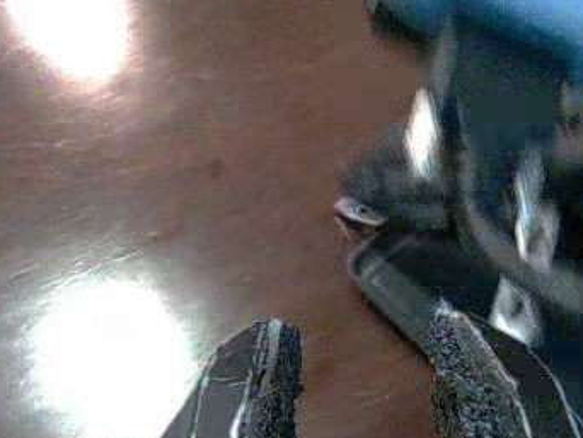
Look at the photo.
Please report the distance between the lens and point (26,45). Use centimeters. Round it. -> 33 cm
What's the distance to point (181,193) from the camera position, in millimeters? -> 269 mm
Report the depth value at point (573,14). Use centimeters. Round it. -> 11 cm
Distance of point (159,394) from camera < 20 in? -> yes
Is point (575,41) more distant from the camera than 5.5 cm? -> yes
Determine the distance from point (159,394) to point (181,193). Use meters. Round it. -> 0.08 m
